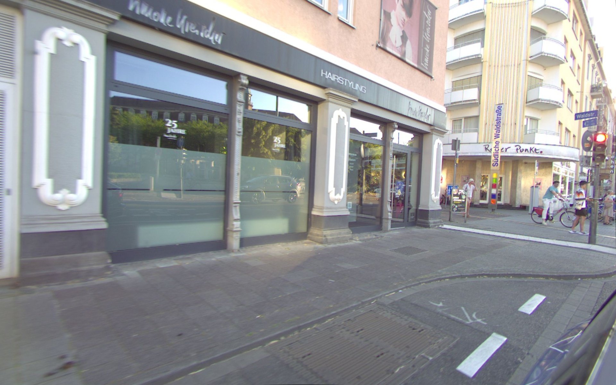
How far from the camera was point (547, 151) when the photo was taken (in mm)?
20817

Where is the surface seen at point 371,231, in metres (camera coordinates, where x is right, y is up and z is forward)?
(1.82, -1.10, 8.63)

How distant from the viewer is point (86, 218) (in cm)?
396

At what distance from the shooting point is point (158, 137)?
50.3 ft

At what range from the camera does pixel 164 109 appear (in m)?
8.59

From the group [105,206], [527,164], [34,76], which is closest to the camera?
[34,76]

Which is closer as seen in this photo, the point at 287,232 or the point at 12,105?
the point at 12,105

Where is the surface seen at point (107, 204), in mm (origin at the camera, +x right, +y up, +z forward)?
(-2727, -213, 4436)

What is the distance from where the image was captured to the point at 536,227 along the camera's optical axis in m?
11.6

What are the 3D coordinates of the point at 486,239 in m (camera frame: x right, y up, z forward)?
(4.81, -1.29, 8.41)

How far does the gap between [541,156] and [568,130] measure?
33.6 feet

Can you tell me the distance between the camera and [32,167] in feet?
11.9

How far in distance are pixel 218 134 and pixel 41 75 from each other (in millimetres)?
7587

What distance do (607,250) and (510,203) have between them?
17002 mm

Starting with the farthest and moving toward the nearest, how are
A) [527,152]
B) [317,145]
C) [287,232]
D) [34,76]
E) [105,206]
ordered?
[527,152] > [287,232] > [317,145] > [105,206] > [34,76]

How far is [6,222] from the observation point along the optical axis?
3.68m

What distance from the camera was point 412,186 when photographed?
35.6 feet

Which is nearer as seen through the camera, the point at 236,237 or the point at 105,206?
the point at 105,206

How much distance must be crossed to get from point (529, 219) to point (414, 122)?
9.30m

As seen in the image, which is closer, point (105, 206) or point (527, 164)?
point (105, 206)

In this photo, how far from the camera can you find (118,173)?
4530mm

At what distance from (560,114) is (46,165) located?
30.2 meters

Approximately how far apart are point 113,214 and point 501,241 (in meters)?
8.79
